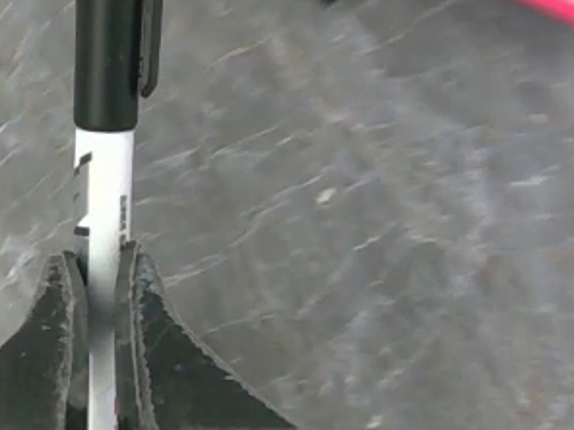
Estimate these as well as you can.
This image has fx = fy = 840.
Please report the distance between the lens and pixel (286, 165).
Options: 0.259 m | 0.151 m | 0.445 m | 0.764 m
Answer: 0.259 m
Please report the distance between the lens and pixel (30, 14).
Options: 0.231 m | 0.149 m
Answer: 0.231 m
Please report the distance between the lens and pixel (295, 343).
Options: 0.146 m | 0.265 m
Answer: 0.265 m
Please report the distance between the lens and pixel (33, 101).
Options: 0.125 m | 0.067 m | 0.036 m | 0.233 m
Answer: 0.233 m
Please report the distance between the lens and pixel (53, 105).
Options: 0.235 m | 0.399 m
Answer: 0.235 m
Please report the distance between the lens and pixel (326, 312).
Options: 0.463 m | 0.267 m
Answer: 0.267 m
